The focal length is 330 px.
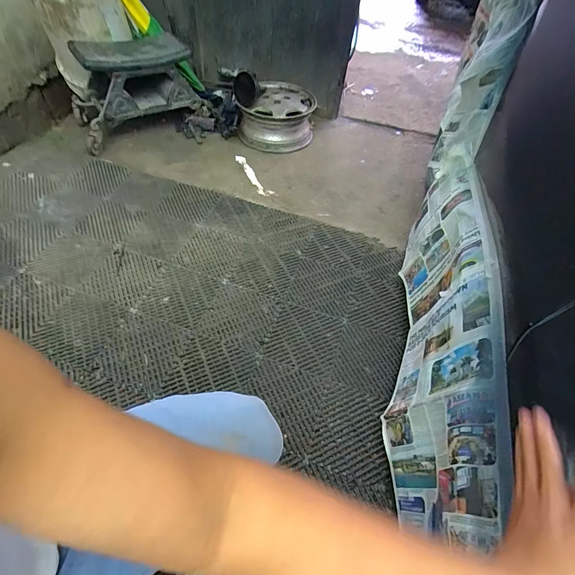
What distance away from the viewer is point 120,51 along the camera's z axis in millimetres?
1342

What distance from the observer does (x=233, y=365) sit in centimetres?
89.2

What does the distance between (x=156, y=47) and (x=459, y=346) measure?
5.200 feet

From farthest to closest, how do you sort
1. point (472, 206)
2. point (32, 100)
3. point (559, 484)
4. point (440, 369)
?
point (32, 100) > point (472, 206) > point (440, 369) > point (559, 484)

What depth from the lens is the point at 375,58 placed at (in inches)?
83.68

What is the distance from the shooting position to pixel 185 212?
1.269 metres

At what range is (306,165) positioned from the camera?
149.4 centimetres

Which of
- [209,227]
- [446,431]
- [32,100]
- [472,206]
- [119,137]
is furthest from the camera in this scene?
[32,100]

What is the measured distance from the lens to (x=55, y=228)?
3.852 ft

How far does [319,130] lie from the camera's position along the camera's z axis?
5.620ft

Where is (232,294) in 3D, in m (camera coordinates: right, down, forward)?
(-0.173, 0.022, 1.034)

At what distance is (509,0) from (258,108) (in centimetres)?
93.5

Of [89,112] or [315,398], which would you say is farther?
[89,112]

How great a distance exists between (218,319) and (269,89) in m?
1.208

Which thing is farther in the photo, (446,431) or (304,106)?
(304,106)

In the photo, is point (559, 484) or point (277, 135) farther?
point (277, 135)

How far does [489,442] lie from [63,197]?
5.095 feet

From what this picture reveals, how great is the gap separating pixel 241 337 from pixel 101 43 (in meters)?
1.370

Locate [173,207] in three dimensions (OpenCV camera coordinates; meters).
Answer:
(-0.445, -0.311, 1.271)

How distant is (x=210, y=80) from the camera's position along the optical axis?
190.1 cm

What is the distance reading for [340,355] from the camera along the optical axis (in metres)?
0.935

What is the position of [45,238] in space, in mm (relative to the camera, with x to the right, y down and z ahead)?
(-851, -174, 1150)

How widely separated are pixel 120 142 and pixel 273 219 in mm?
803
